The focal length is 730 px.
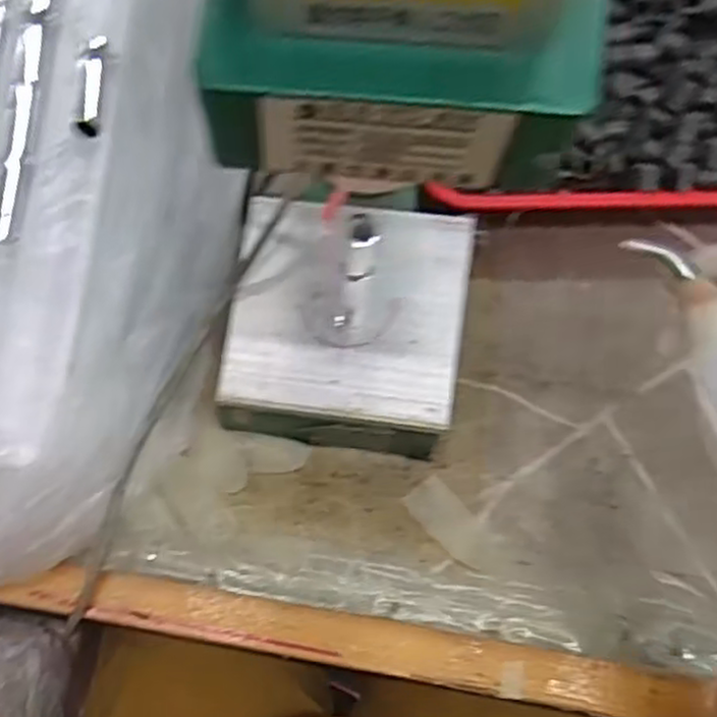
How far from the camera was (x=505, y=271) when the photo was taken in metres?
0.49

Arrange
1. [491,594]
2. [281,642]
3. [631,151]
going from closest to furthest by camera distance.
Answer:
[281,642] → [491,594] → [631,151]

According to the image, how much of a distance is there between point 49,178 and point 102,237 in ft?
0.16

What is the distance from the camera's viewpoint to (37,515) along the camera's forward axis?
1.078 ft

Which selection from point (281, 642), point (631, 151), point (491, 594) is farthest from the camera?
point (631, 151)

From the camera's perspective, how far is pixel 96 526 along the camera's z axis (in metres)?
0.36

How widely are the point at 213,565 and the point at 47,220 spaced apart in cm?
21.1

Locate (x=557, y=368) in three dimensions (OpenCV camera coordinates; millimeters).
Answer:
(112, 13, 469)

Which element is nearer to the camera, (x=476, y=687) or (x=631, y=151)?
(x=476, y=687)

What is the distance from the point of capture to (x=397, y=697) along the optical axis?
0.48 m

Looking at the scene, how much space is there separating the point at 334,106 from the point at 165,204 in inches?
8.98

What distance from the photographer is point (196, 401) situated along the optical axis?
1.368 feet

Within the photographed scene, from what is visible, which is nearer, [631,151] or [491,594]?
[491,594]

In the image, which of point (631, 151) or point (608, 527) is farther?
point (631, 151)

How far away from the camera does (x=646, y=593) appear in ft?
1.37

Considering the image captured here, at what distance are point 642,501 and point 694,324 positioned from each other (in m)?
0.13

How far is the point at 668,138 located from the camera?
47.6 cm

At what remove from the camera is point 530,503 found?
43.8 centimetres

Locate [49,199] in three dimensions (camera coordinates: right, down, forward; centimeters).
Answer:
(-17.2, -8.3, 41.2)

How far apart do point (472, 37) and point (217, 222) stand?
0.24 meters

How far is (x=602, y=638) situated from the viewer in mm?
406

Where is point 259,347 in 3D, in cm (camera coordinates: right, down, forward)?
(-5.6, -0.2, 40.0)

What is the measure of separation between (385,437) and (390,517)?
0.05m
